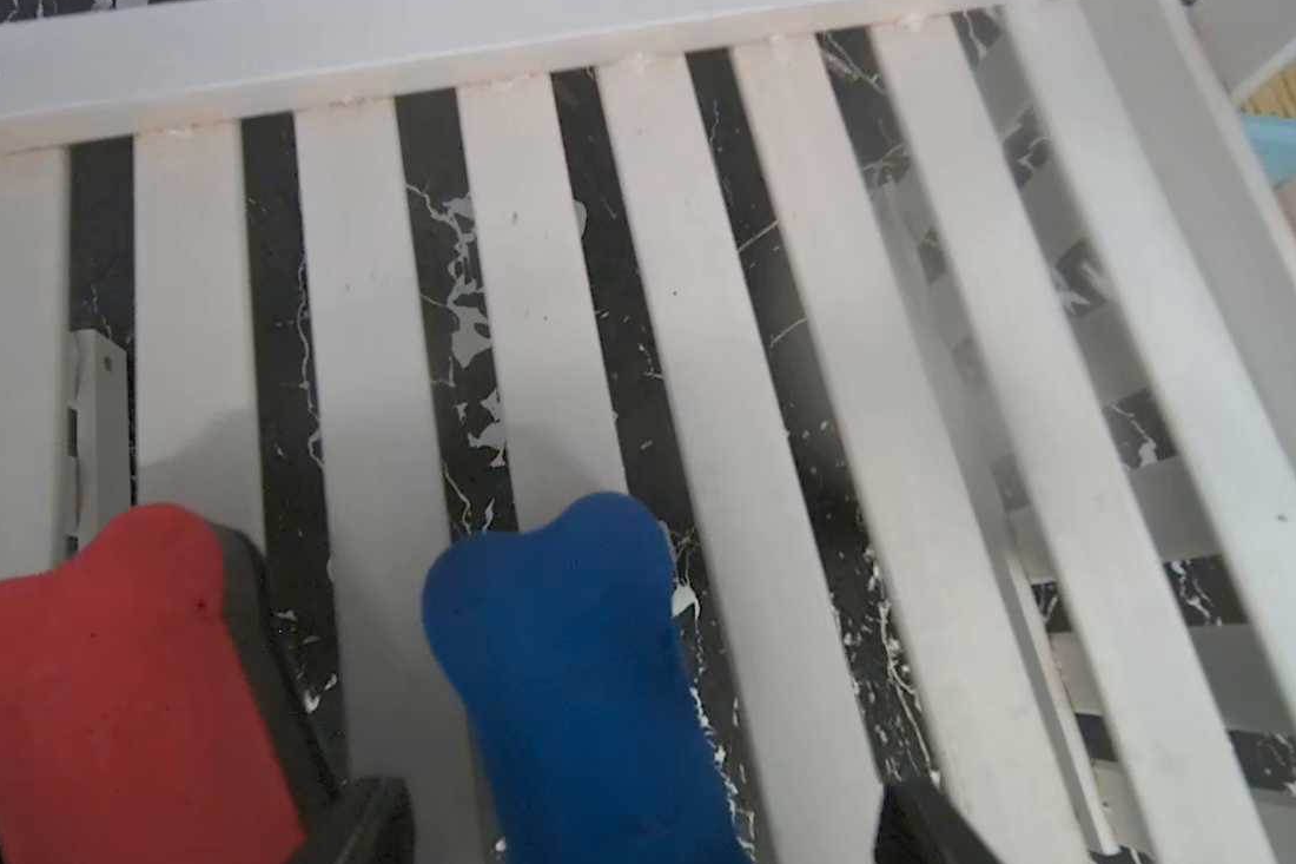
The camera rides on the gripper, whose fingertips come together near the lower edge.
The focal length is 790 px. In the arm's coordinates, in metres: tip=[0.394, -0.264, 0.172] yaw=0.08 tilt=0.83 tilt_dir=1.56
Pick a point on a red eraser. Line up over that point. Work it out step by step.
Red eraser: pixel (119, 738)
Spot straight below the gripper: (644, 808)
Gap right in the picture ≈ -0.069 m
Gap up in the picture ≈ 0.009 m
Picture right, in the arm's axes = (cos(yaw), sin(yaw)) = (cos(0.08), sin(0.08)) = (0.997, 0.080)
Picture up, in the arm's axes = (-sin(yaw), cos(yaw)) = (-0.080, 0.997)
Move = gap right × picture right + gap up × picture up = -0.069 × (0.997, 0.080) + 0.009 × (-0.080, 0.997) = (-0.070, 0.003) m
Target = tip + move = (0.394, -0.264) + (-0.070, 0.003) = (0.324, -0.261) m
Distance to move = √((-0.070)² + 0.003²) = 0.070 m
Lined up before moving (within 0.02 m)? 0.070 ≥ 0.02, so no
